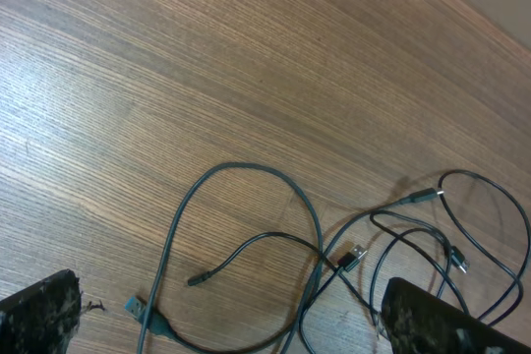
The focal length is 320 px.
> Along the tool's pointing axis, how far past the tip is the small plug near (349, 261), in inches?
about 6.9 inches
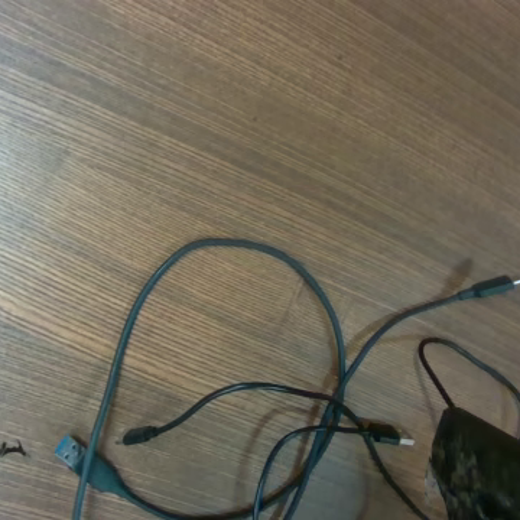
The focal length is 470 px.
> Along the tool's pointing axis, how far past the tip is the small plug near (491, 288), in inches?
about 8.8 inches
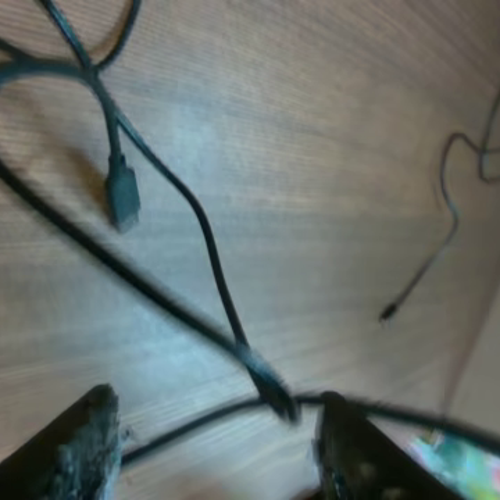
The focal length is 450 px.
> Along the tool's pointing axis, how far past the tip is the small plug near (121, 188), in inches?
about 5.2 inches
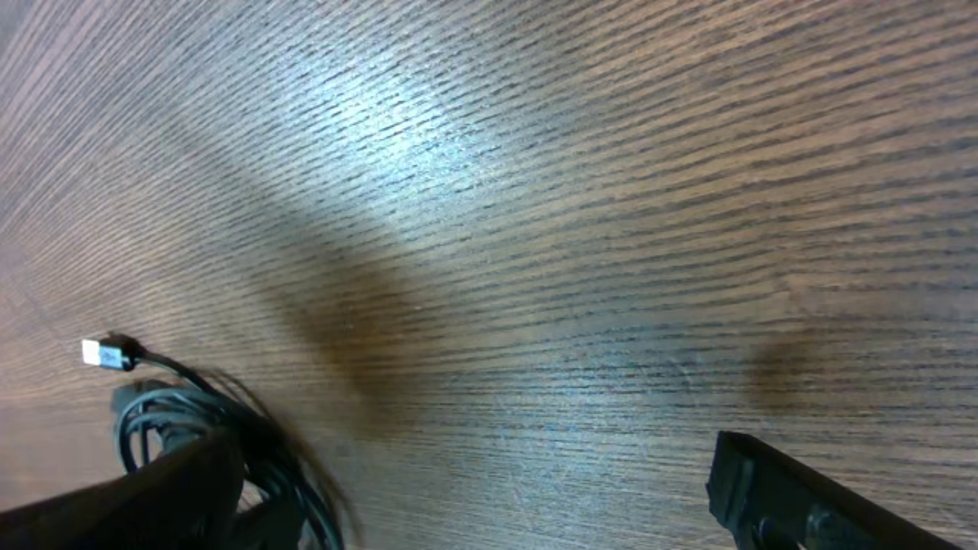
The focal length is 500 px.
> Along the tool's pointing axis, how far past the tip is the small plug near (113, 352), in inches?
about 5.1 inches
